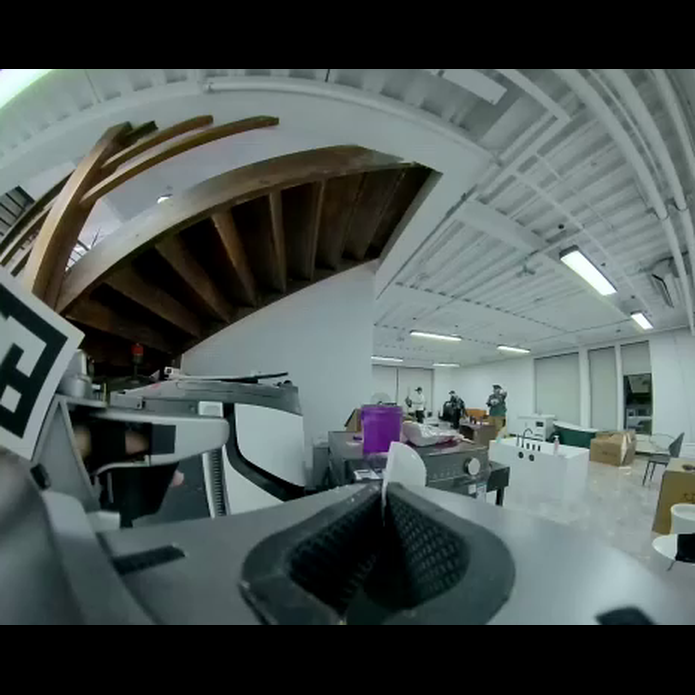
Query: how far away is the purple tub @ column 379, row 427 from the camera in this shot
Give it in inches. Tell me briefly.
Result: 29.9 inches.
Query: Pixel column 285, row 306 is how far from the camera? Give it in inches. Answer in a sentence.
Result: The depth is 82.7 inches.
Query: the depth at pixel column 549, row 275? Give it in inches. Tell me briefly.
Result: 82.8 inches, roughly.
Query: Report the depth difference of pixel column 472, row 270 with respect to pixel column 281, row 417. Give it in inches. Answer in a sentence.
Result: The gap is 67.8 inches.
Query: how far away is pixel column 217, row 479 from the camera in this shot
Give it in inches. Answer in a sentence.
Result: I'd estimate 24.2 inches.
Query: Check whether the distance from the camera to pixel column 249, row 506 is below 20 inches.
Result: No.
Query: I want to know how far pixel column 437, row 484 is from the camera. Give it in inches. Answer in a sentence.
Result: That's 25.7 inches.
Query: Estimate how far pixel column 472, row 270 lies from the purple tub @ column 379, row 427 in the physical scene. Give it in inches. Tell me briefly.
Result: Best guess: 101.4 inches.
